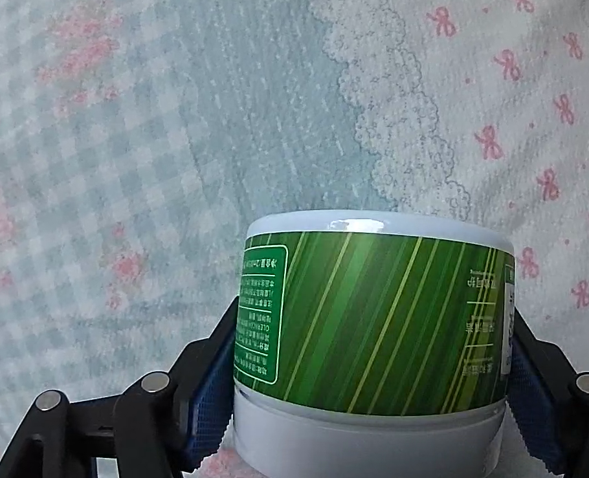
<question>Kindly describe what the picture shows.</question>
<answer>A white container with a green striped label, its printed text upside down, sits between two black gripper fingers over a fabric patterned with pale blue checks, lace and pink bows.</answer>
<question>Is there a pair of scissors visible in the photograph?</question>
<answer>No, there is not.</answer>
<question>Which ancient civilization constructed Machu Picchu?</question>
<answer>The Inca civilization.</answer>
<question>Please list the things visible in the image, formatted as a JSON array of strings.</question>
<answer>["white container with a green striped label", "patterned fabric", "black gripper fingers"]</answer>
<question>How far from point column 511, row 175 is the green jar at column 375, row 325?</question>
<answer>129 mm.</answer>
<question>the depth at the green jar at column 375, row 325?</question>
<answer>72 mm.</answer>
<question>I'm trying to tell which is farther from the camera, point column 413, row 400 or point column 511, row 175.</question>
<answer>Point column 511, row 175.</answer>
